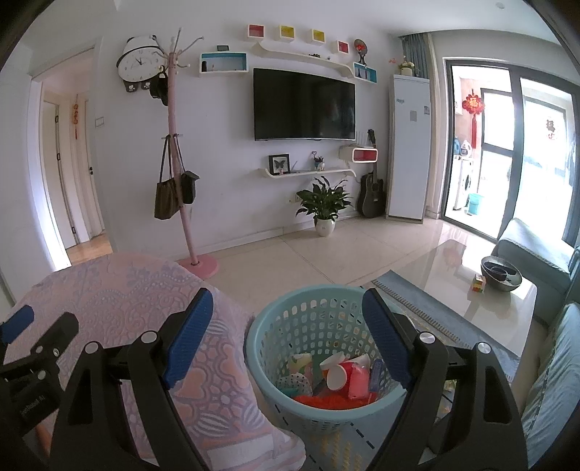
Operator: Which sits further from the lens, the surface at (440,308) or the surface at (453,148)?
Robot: the surface at (453,148)
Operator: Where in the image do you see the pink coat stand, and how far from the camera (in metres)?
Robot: (181,202), 1.38m
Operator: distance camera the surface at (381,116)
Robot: 2.20m
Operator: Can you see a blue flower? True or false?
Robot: false
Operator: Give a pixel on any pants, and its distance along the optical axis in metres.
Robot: I don't see the pants anywhere in the frame.
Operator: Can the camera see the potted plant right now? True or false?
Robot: true
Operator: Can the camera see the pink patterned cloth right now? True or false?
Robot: true
